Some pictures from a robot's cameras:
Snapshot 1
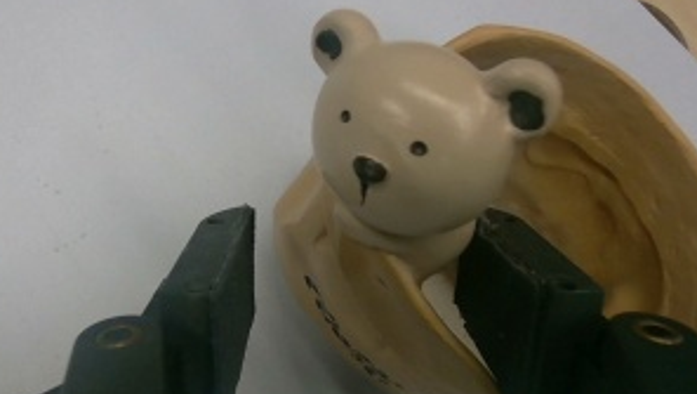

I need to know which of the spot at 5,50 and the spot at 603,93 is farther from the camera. spot at 5,50
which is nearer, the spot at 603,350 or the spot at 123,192 spot at 603,350
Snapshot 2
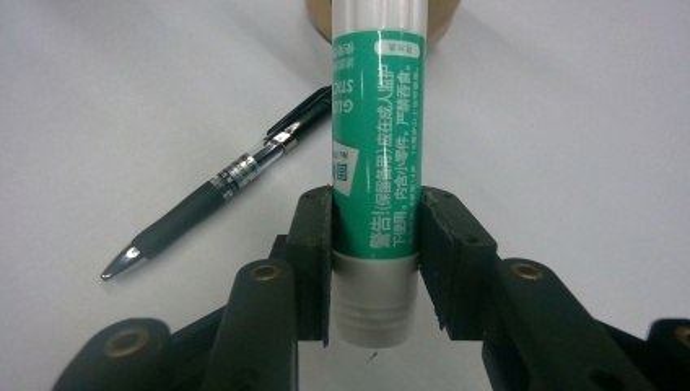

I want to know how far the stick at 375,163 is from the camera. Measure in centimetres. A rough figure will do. 8
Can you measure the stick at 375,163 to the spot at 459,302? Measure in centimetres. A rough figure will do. 4
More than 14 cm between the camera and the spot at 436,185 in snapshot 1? No.
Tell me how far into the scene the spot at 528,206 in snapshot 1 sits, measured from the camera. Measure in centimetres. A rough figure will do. 13
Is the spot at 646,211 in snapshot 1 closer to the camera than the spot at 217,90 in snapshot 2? Yes.
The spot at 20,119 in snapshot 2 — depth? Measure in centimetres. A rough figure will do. 16
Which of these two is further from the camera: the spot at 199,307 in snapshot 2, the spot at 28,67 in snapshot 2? spot at 28,67 in snapshot 2
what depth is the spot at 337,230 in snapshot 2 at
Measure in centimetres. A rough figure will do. 9
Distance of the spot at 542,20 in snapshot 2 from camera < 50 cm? Yes.
